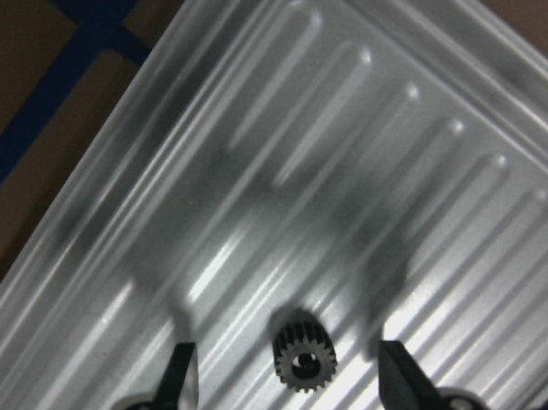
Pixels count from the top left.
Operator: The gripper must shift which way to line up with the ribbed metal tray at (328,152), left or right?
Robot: Right
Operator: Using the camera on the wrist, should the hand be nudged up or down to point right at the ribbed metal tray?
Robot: Up
